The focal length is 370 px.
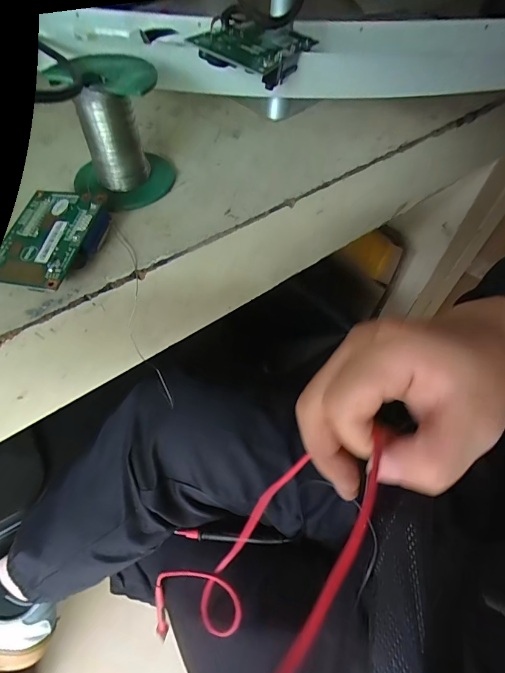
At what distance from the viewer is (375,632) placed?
0.269 m

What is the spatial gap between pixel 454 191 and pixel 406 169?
0.213 m

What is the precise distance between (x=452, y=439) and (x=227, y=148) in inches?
9.86

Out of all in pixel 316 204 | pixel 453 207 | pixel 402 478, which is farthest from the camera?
pixel 453 207

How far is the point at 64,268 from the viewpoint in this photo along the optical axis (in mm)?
199

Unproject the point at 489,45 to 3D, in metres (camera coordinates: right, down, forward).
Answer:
(0.175, -0.216, 0.271)

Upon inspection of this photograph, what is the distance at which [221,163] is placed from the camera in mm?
275

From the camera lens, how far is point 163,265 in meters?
0.223

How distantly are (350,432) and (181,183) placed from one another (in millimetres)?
205

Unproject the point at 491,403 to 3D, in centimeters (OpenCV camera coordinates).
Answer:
(10.4, 2.9, 16.0)

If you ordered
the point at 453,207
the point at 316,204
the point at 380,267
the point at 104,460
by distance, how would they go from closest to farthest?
the point at 316,204
the point at 104,460
the point at 453,207
the point at 380,267

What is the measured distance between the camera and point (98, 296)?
0.682ft

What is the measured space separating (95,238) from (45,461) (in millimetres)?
396

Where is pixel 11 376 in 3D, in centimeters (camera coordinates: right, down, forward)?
(-13.7, 2.3, 20.8)

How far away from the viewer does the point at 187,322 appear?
27.7 centimetres

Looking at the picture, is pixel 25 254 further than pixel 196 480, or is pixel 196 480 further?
pixel 196 480

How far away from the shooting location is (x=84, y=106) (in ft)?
0.695

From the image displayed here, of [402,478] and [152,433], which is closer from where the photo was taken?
[402,478]

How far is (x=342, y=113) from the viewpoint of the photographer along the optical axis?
0.309 m

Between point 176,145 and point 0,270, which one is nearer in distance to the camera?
point 0,270

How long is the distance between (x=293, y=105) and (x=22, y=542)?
54.5 centimetres

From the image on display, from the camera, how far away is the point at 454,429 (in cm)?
15.7

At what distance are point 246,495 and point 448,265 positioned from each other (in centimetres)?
50.9
